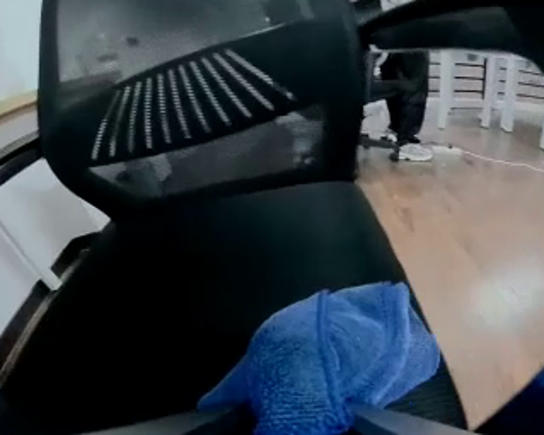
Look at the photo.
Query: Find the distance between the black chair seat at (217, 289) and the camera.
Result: I'd say 27cm.
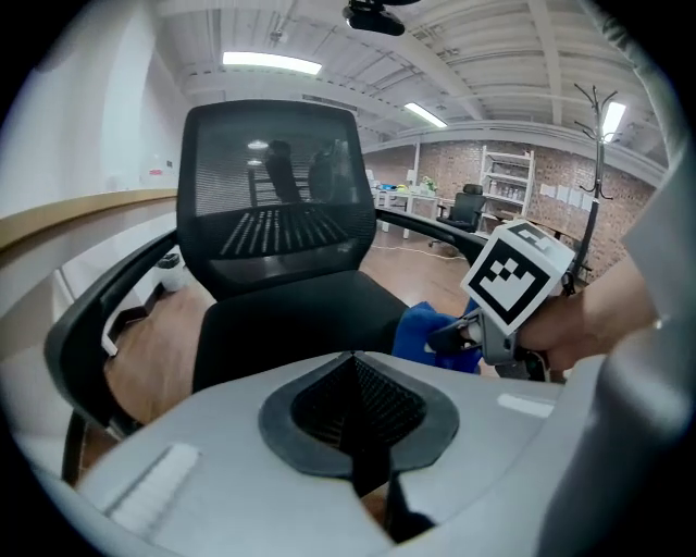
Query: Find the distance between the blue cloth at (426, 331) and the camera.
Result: I'd say 23cm.
